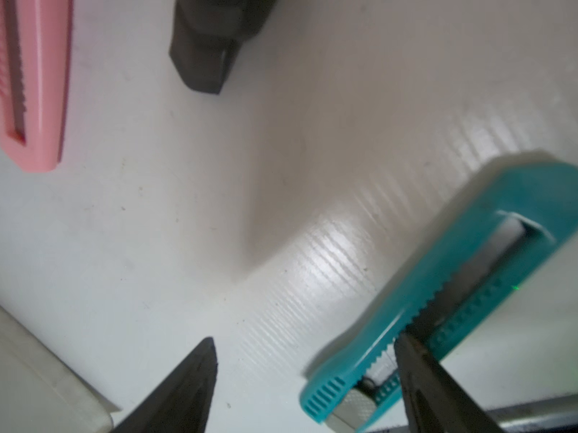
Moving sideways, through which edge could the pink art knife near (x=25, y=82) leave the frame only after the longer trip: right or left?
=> right
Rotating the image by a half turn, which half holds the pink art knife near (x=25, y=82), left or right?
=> right
